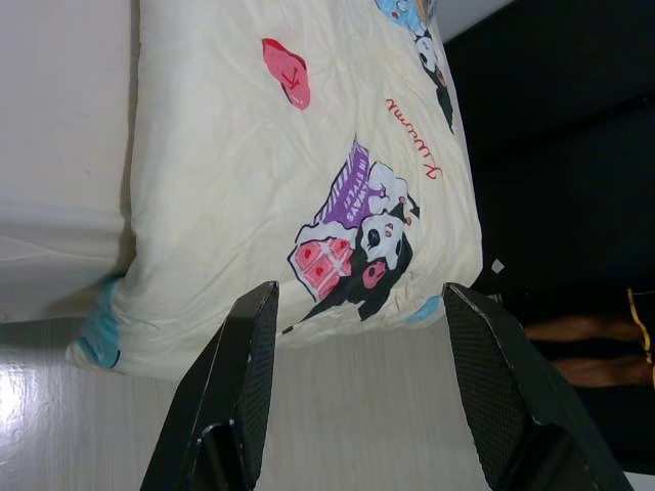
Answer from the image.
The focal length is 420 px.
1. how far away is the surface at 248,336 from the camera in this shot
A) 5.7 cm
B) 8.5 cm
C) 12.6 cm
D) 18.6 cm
B
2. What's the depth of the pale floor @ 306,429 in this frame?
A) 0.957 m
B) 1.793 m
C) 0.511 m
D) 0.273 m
A
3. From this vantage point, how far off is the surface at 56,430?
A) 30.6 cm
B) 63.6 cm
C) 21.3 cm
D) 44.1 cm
B
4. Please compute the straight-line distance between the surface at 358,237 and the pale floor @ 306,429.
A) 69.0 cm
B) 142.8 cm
A
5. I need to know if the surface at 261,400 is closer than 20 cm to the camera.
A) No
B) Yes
B
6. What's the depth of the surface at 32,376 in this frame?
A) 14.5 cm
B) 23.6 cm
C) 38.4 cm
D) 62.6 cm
D
